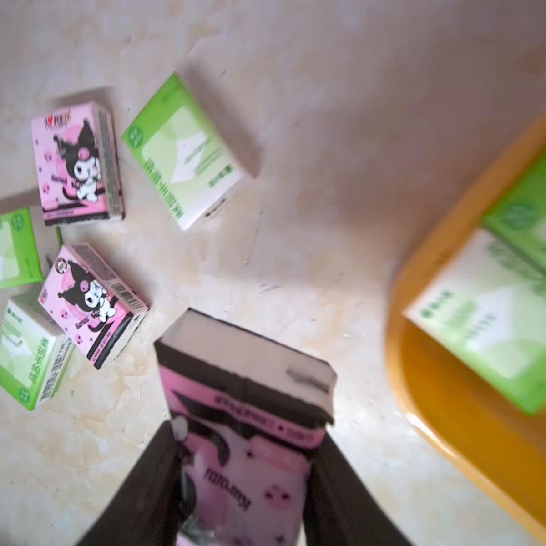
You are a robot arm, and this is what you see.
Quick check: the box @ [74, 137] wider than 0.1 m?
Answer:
No
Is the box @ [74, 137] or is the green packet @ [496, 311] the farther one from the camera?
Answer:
The box
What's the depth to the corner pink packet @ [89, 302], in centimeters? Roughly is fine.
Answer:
22 cm
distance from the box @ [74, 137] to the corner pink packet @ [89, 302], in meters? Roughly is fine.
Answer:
0.11 m
